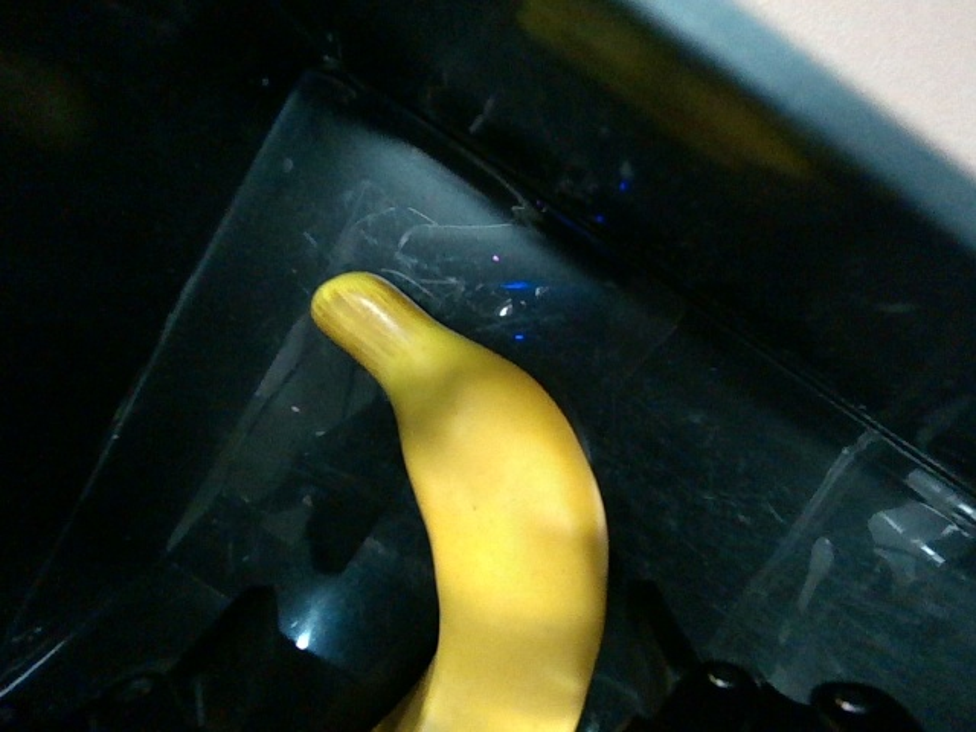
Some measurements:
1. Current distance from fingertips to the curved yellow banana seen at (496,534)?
5.8 centimeters
